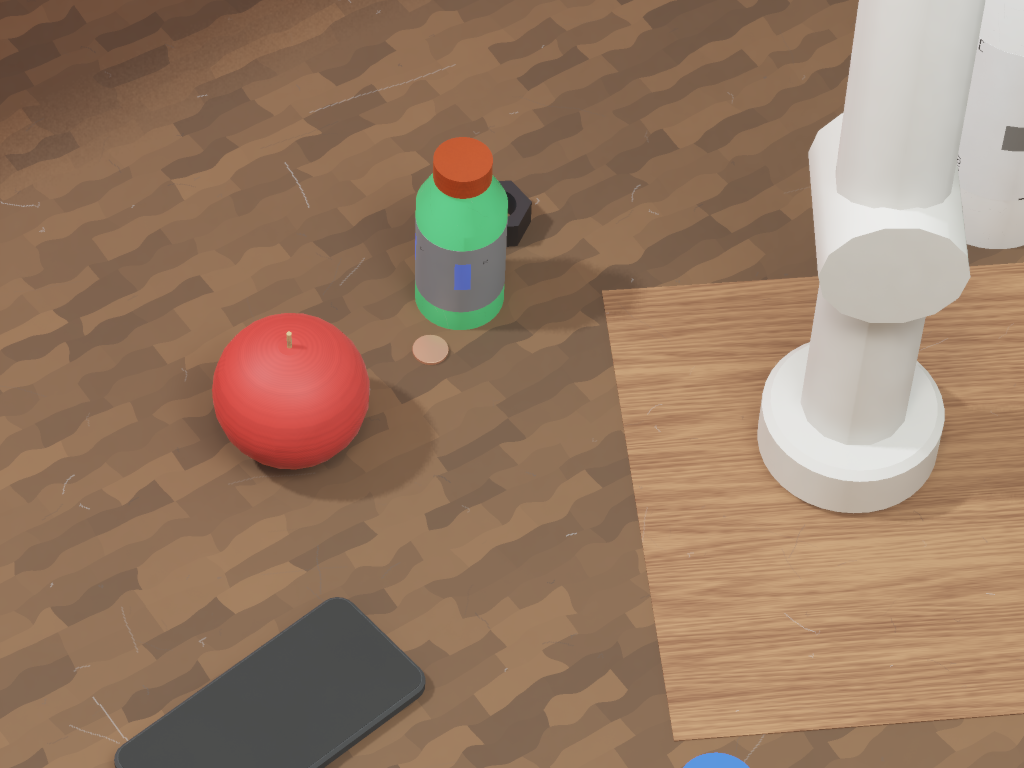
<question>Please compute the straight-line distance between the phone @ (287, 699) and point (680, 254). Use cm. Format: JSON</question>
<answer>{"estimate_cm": 35}</answer>
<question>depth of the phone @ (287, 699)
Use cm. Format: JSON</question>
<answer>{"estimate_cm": 163}</answer>
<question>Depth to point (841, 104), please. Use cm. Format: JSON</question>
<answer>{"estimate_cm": 188}</answer>
